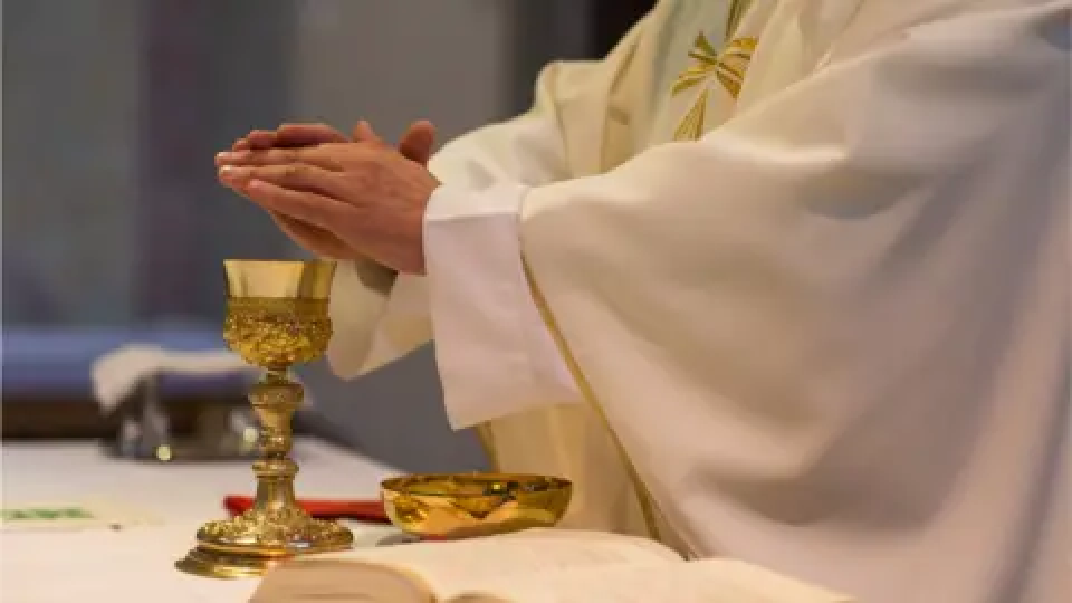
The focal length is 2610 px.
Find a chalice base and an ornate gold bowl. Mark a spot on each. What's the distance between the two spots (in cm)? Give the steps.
Chalice base: at (260, 543), depth ≈ 195.3 cm
Ornate gold bowl: at (474, 503), depth ≈ 190.9 cm
Offset across the image ≈ 16.5 cm
Depth offset = 195.3 − 190.9 = 4.4 cm
Total distance = √(offset across the image² + depth offset²) = √(16.5² + 4.4²) = 17.1 cm
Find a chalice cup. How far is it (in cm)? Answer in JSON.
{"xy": [271, 345], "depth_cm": 196.7}
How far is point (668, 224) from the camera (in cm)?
189.1
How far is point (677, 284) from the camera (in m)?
1.90
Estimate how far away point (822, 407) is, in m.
1.86
